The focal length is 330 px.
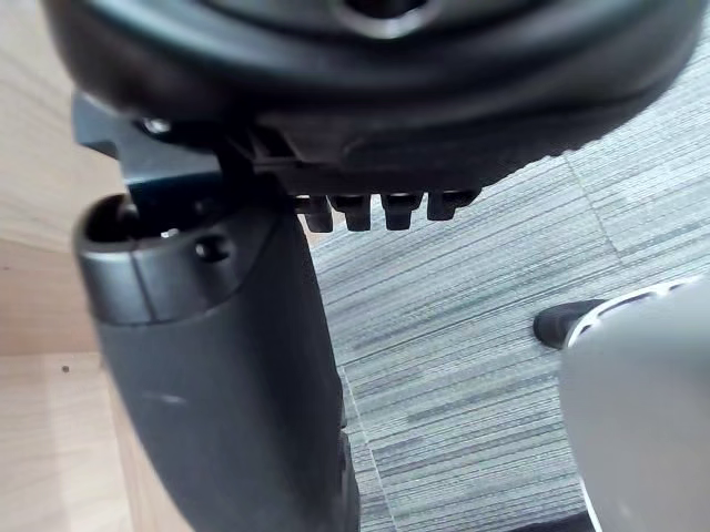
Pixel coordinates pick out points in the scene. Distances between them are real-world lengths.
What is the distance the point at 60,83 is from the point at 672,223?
29.06 inches

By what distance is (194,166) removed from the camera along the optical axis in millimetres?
52

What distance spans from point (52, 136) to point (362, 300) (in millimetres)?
479

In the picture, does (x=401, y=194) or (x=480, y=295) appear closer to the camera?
(x=401, y=194)

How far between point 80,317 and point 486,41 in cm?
61.5

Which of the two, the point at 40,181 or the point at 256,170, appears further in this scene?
the point at 40,181

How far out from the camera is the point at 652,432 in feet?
0.483

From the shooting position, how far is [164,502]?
58.3cm

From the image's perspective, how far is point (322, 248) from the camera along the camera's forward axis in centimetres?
67.4

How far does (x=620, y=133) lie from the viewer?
55.1 centimetres

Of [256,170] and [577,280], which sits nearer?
[256,170]

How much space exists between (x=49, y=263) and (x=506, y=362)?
0.615m

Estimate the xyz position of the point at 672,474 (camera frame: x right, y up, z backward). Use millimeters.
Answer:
(130, -85, -138)

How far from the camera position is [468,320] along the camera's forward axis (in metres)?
0.574

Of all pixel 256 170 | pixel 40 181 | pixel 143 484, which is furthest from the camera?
pixel 143 484

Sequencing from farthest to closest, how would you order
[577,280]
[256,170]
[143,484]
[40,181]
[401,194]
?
[143,484]
[577,280]
[40,181]
[401,194]
[256,170]

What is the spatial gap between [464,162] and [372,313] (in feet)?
1.879

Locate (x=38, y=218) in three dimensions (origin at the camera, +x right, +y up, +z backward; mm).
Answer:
(-286, 46, -292)

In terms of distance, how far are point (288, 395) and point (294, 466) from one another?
0.015 meters

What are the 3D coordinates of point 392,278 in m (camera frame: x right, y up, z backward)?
(0.055, -0.014, -0.624)

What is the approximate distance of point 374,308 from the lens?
24.61 inches

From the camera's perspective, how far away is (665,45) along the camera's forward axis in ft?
0.141

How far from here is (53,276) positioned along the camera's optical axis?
1.201 ft
